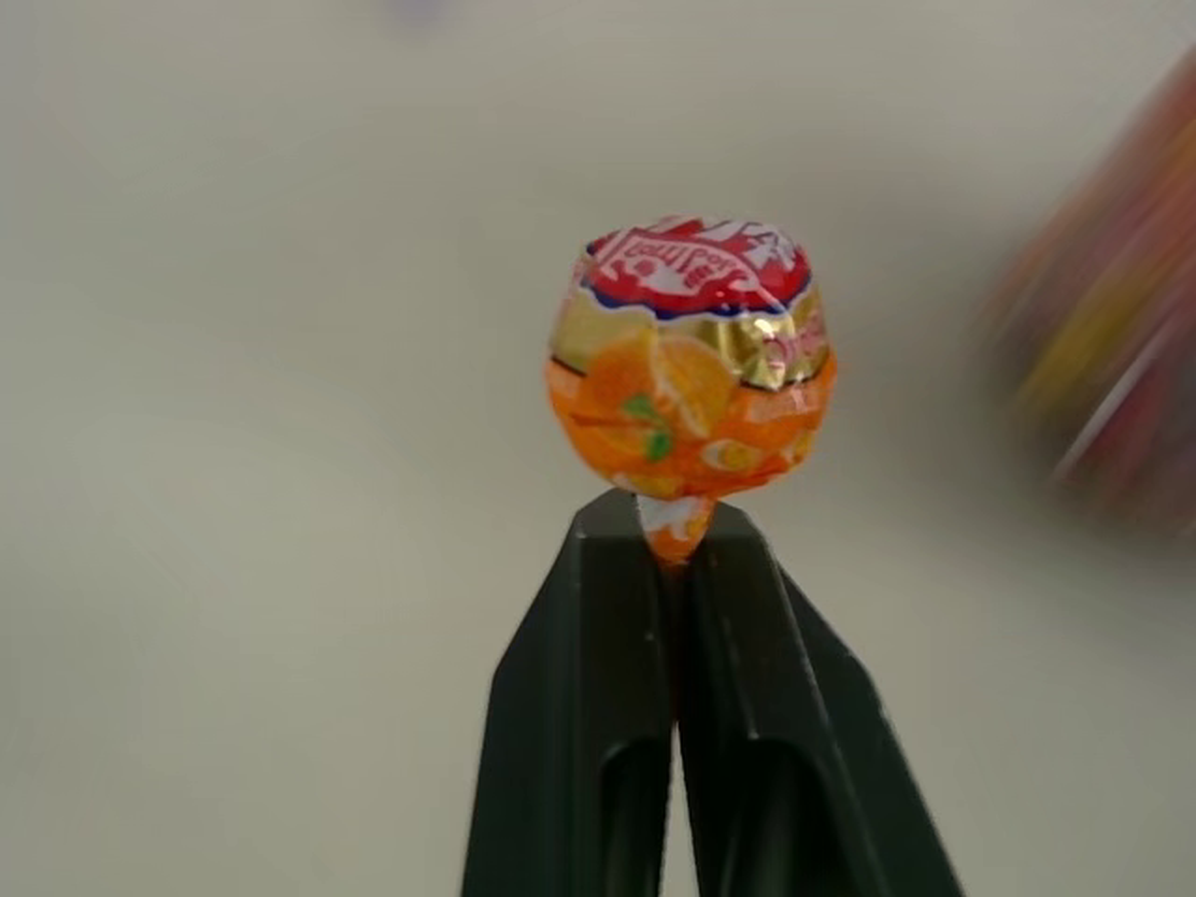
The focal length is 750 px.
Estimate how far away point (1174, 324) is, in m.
0.161
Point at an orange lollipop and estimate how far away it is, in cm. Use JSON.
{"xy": [688, 374], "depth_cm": 6.9}
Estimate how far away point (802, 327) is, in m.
0.073
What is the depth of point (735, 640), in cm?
6.5
